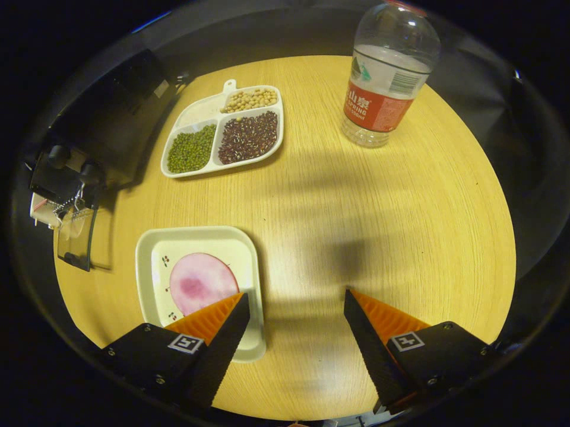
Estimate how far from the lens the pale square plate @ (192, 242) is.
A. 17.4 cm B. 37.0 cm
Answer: A.
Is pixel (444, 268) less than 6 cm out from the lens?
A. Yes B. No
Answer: B.
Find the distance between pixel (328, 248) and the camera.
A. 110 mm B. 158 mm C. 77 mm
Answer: B.
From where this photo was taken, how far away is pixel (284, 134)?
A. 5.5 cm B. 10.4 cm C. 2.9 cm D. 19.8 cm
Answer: D.
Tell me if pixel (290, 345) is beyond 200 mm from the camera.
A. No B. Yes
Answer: A.
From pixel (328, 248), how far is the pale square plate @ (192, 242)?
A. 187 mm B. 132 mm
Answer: B.
